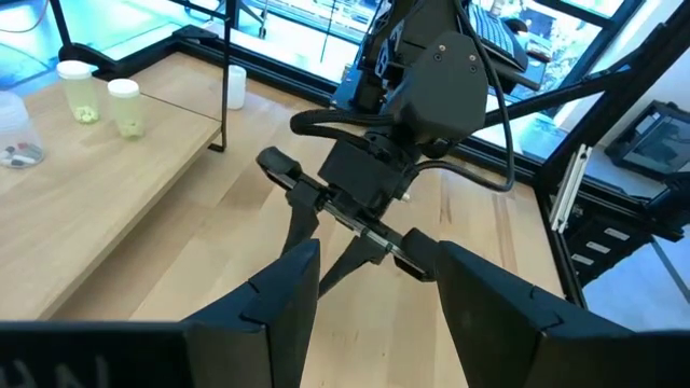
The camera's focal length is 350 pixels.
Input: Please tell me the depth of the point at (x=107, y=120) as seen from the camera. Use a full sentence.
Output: Looking through the camera, the point at (x=107, y=120) is about 39.4 cm away.
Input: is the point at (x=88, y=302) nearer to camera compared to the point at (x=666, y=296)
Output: yes
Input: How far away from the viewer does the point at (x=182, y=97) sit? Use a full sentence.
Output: The point at (x=182, y=97) is at a depth of 53.9 cm.
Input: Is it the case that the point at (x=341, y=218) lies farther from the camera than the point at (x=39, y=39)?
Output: no
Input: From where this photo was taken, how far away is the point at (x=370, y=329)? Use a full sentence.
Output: The point at (x=370, y=329) has a depth from the camera of 35.9 cm.
